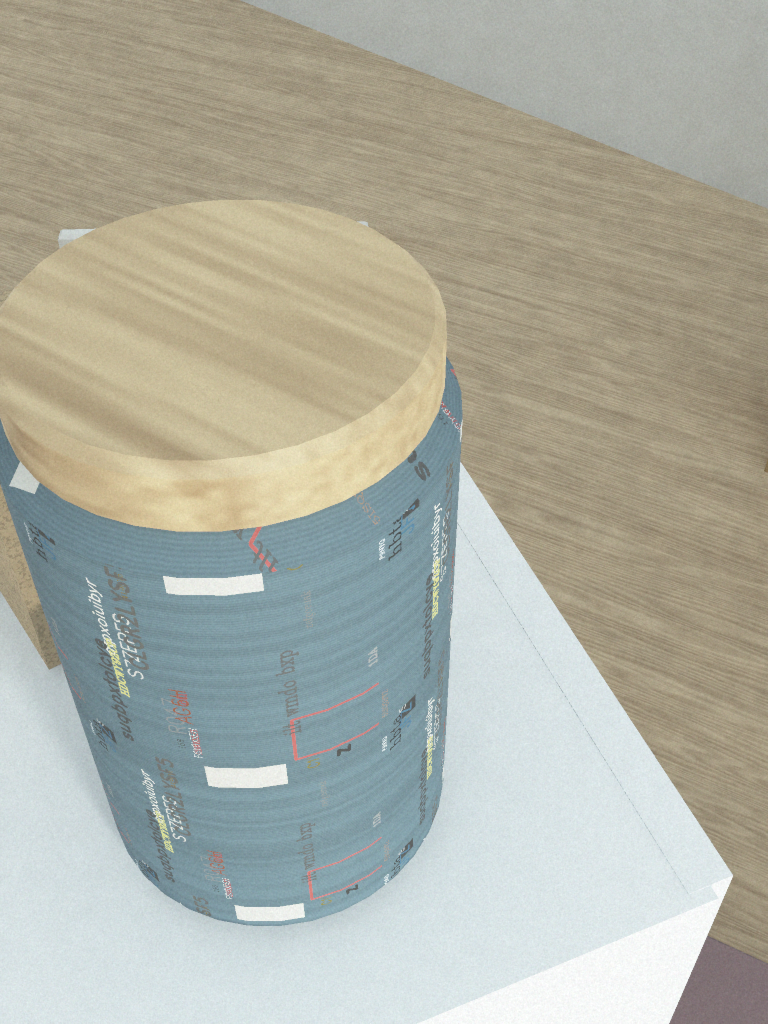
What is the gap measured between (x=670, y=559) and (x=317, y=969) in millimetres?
2095

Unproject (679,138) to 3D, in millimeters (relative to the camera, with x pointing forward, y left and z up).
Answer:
(3271, -839, 1060)

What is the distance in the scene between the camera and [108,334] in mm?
191

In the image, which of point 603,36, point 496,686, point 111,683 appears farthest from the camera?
point 603,36

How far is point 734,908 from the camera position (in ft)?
5.804

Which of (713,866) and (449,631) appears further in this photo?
(713,866)

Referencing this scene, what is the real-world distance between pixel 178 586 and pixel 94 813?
13.6 cm

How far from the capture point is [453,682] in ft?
1.053

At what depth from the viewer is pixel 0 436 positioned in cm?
20.0

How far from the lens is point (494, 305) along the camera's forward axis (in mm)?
2884

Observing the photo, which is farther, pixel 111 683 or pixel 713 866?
pixel 713 866

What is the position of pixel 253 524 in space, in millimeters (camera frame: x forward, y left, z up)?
(177, 20, -2)

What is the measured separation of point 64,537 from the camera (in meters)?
0.185

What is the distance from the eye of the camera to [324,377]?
0.182 m

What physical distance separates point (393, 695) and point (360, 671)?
0.053 ft

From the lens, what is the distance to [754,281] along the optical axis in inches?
116.09

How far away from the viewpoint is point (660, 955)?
28.8cm

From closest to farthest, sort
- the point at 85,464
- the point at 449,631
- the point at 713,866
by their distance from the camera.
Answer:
the point at 85,464, the point at 449,631, the point at 713,866

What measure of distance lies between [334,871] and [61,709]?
4.02 inches

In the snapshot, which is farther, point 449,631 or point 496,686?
point 496,686

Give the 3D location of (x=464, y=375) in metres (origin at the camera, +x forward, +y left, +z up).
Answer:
(2.689, -0.188, 0.318)

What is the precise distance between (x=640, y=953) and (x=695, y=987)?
0.553 metres

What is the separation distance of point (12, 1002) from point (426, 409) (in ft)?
0.564
